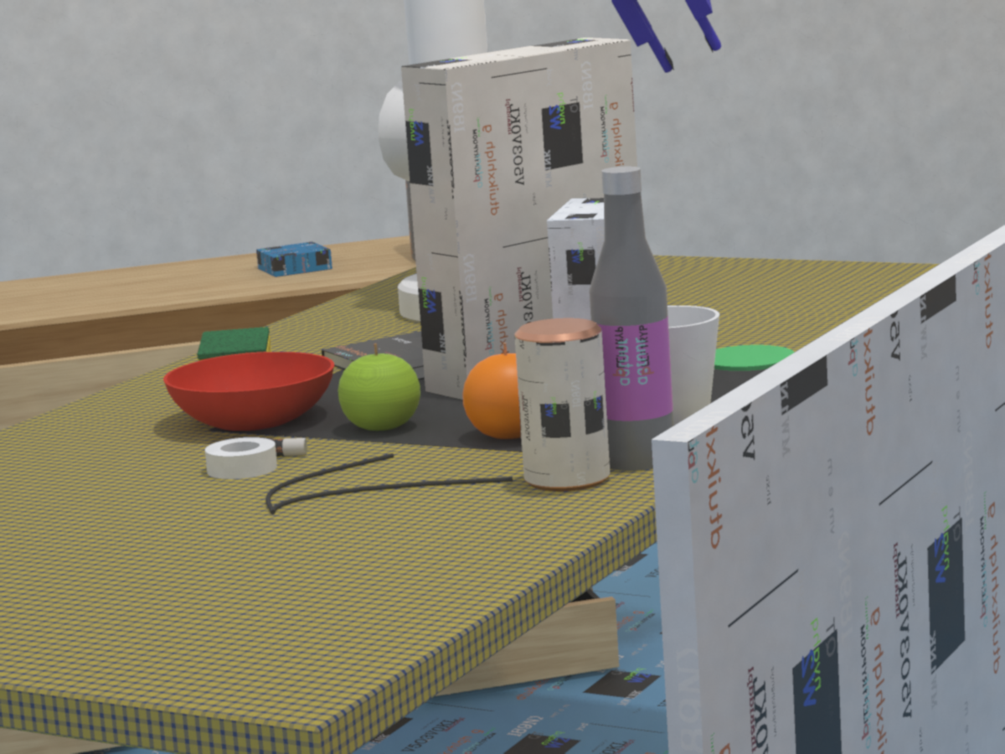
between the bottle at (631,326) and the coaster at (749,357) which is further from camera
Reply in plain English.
The coaster, by depth.
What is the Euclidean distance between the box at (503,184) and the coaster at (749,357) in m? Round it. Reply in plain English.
Best guess: 0.3 metres.
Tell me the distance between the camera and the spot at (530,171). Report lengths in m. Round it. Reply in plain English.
I'd say 2.2 metres.
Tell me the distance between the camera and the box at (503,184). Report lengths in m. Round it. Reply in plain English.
2.2 metres or so.
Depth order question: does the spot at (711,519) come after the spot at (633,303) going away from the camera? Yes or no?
no
